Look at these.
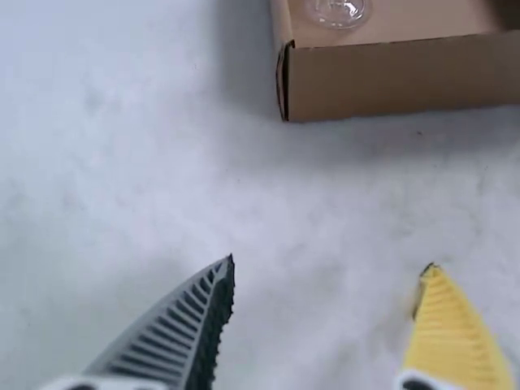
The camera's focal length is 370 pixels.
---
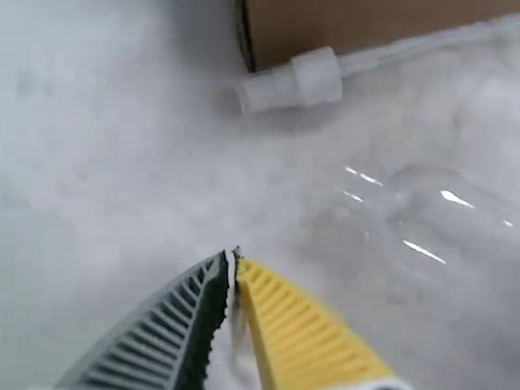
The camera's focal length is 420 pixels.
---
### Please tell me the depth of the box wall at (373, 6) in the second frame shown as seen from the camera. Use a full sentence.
The range from the camera to the box wall at (373, 6) in the second frame shown is 15.6 cm.

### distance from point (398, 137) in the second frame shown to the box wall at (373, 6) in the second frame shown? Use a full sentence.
The distance from point (398, 137) in the second frame shown to the box wall at (373, 6) in the second frame shown is 5.1 cm.

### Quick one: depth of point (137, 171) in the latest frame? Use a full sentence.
Looking through the camera, point (137, 171) in the latest frame is about 17.8 cm away.

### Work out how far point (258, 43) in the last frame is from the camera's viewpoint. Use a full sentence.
Measured from the camera, point (258, 43) in the last frame is 15.4 cm away.

